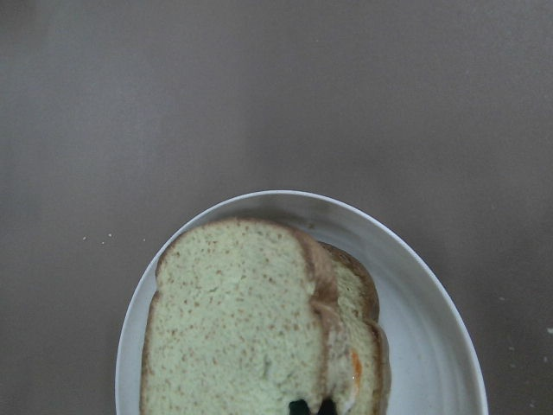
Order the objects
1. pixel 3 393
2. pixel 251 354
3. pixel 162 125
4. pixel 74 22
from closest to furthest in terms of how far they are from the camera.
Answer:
pixel 251 354 → pixel 162 125 → pixel 3 393 → pixel 74 22

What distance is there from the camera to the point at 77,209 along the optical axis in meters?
0.330

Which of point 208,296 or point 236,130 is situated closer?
point 208,296

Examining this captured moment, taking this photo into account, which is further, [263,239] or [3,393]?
[3,393]

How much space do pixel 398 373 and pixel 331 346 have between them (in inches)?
2.38

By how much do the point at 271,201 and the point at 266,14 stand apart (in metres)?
0.140

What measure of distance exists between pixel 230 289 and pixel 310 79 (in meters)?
0.143

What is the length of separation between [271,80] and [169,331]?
0.167 m

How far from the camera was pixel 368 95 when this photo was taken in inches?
9.13

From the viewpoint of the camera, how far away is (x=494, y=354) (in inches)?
7.22

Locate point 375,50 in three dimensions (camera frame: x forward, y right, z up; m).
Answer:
(0.234, 0.057, 0.091)

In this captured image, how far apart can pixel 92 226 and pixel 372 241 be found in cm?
23.0

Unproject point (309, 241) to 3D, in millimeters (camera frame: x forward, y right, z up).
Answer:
(174, 14, -15)

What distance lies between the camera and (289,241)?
172 mm

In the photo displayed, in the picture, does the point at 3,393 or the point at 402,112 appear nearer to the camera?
the point at 402,112

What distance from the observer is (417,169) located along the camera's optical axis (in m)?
0.213

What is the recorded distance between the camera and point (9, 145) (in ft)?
1.289

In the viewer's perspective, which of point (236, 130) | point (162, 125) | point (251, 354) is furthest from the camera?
point (162, 125)

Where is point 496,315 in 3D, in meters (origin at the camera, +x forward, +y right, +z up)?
(0.186, 0.102, -0.051)

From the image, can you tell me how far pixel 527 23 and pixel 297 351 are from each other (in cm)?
19.5

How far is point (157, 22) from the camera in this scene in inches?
12.75

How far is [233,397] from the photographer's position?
0.556 ft

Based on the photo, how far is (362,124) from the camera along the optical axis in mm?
231
